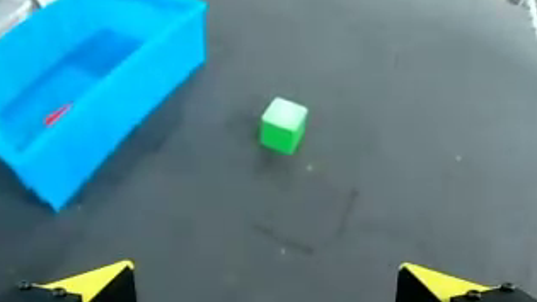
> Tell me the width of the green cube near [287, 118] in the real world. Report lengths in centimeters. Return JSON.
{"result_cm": 3.4}
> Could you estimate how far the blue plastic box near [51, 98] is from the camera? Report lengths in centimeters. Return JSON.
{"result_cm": 32.4}
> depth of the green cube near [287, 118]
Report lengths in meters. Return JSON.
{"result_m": 0.288}
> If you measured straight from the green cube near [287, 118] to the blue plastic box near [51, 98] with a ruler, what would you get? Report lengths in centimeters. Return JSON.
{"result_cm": 24.2}
